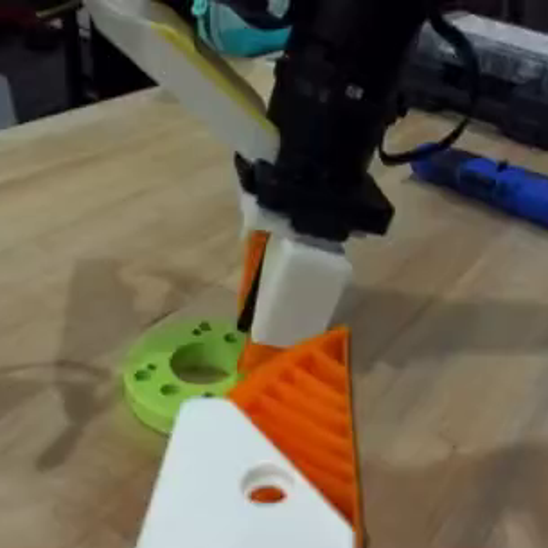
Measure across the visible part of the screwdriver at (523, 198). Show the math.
Physical size ≈ 4.3 cm
Edges: (518, 215), (533, 171)
Apparent size = √((533 − 518)² + (215 − 171)²) = 46 px
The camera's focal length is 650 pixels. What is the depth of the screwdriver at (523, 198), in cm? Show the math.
Depth = focal length × physical size ÷ apparent size = 650 × 4.3 ÷ 46 = 60.8 cm
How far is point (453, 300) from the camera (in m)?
0.506
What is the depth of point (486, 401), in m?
0.421
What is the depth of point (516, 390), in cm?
43.3
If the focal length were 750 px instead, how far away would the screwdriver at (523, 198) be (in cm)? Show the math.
Depth = focal length × physical size ÷ apparent size = 750 × 4.3 ÷ 46 = 70.1 cm
